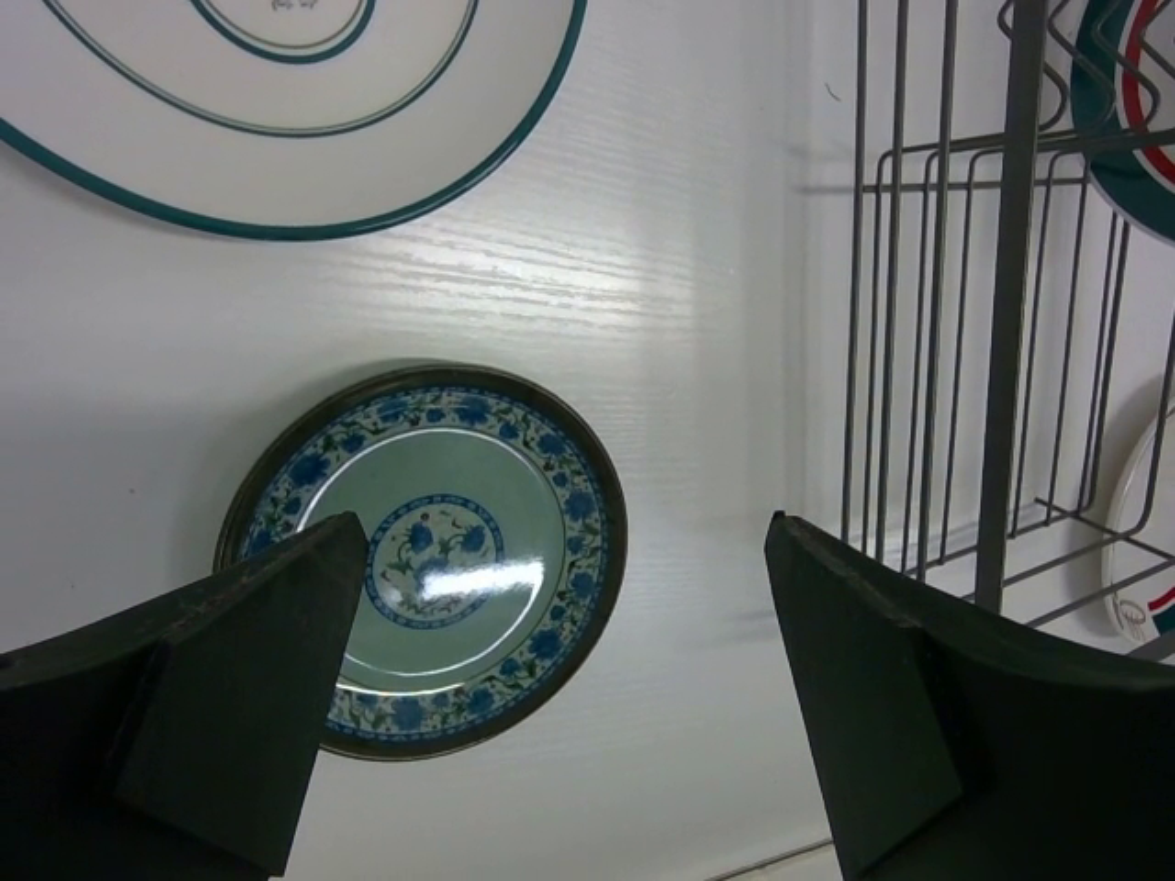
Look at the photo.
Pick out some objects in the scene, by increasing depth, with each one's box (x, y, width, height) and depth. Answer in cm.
- white plate green rim: [0, 0, 586, 240]; 19.6 cm
- metal wire dish rack: [839, 0, 336, 652]; 23.5 cm
- blue floral plate: [217, 365, 409, 395]; 27.8 cm

